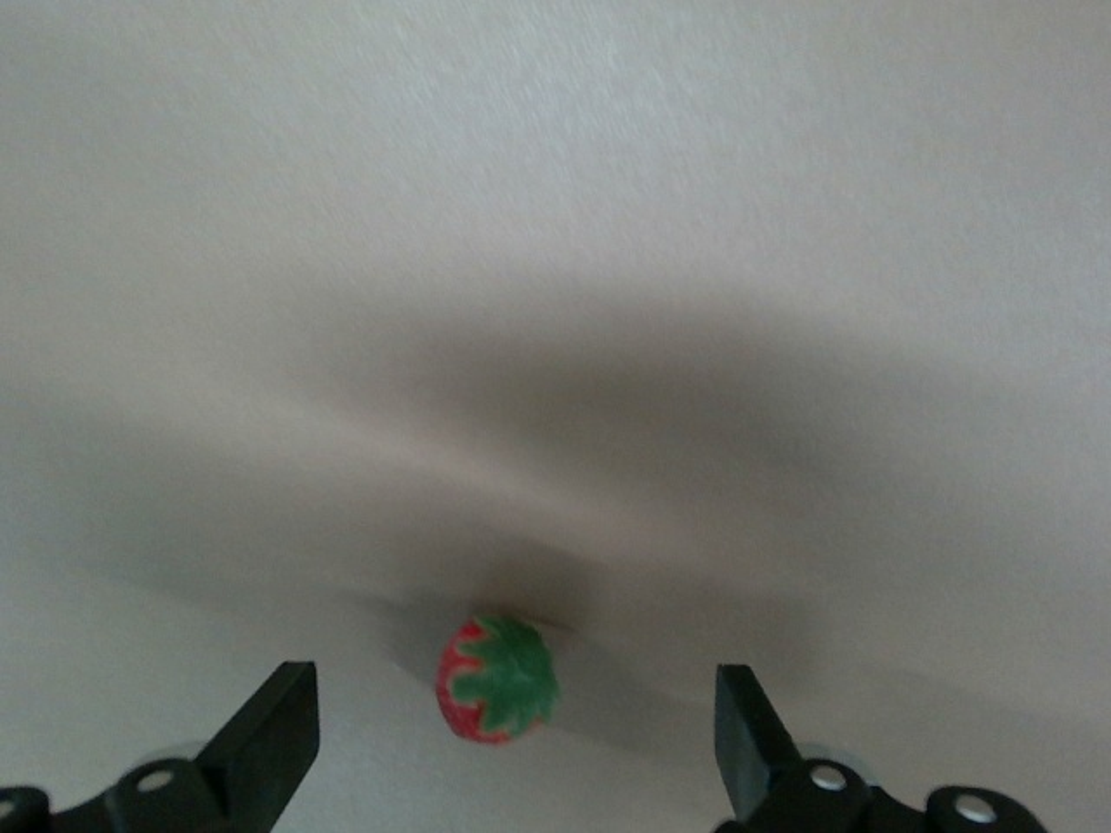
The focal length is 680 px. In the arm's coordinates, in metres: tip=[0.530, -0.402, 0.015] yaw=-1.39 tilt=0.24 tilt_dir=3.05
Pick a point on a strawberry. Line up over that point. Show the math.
Strawberry: pixel (499, 679)
Going straight down, the gripper lands at: (521, 665)
Gap right in the picture ≈ -0.005 m
Gap up in the picture ≈ -0.001 m
Picture right, in the arm's axes = (cos(yaw), sin(yaw)) = (cos(-1.39), sin(-1.39)) = (0.180, -0.984)
Picture up, in the arm's axes = (-sin(yaw), cos(yaw)) = (0.984, 0.180)
Move = gap right · picture right + gap up · picture up = -0.005 · (0.180, -0.984) + (-0.001) · (0.984, 0.180) = (-0.002, 0.005) m
Goal = tip + move = (0.530, -0.402) + (-0.002, 0.005) = (0.528, -0.397) m
Distance to move = √((-0.002)² + 0.005²) = 0.005 m
Lined up to begin with (within 0.02 m)? 0.005 < 0.02, so yes
